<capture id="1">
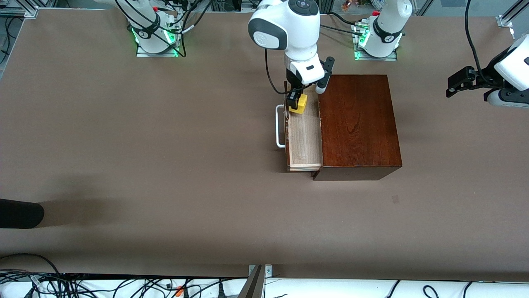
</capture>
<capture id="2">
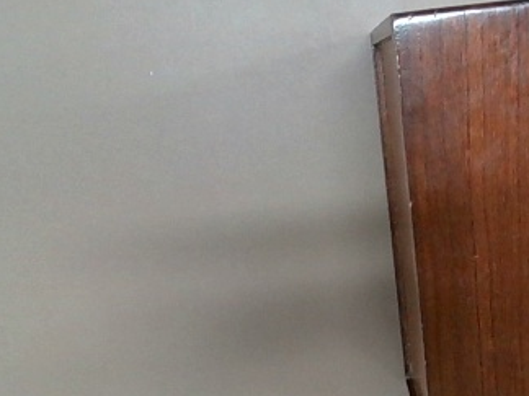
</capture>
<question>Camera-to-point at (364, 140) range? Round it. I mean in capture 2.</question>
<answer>58 centimeters</answer>
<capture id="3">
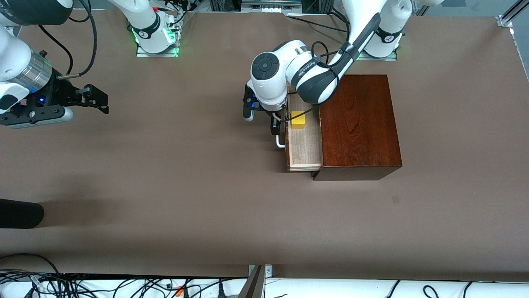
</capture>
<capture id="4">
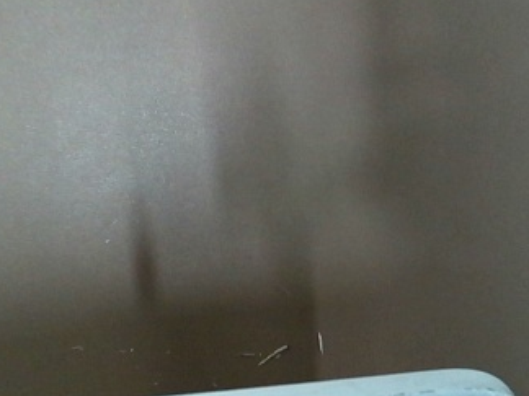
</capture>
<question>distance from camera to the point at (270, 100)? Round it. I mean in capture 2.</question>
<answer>58 centimeters</answer>
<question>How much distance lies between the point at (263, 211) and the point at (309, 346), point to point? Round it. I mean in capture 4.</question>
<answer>7 centimeters</answer>
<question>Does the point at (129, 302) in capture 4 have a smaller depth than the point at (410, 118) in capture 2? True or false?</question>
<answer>true</answer>
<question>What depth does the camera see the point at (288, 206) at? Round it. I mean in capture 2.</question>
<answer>60 centimeters</answer>
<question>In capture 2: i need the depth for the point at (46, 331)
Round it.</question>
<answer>64 centimeters</answer>
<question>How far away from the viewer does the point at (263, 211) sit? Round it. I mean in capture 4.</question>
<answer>30 centimeters</answer>
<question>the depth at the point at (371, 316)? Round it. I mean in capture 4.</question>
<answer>31 centimeters</answer>
